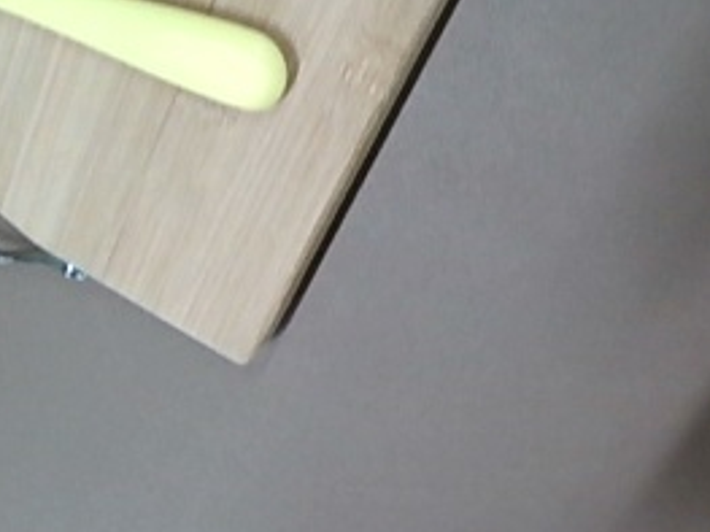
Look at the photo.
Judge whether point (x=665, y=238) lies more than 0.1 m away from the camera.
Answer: Yes.
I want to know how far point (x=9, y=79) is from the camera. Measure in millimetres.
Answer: 331 mm.
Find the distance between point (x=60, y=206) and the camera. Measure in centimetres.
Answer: 34.2 cm.
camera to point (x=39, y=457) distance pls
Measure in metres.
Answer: 0.394 m.
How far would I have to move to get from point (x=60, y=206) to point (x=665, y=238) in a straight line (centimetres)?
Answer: 18.6 cm.
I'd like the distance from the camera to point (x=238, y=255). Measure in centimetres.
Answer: 32.8 cm.
